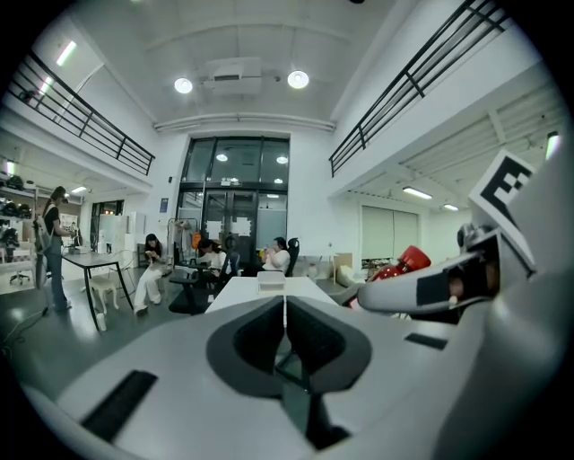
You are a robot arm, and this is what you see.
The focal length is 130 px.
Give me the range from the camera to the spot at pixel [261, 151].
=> 395 cm.
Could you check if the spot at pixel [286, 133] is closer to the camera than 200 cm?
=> No.
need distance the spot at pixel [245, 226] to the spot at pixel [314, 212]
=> 198 cm.
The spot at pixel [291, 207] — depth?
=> 368 cm.
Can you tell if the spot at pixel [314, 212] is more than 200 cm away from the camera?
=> Yes.
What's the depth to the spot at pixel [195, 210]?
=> 357 cm.
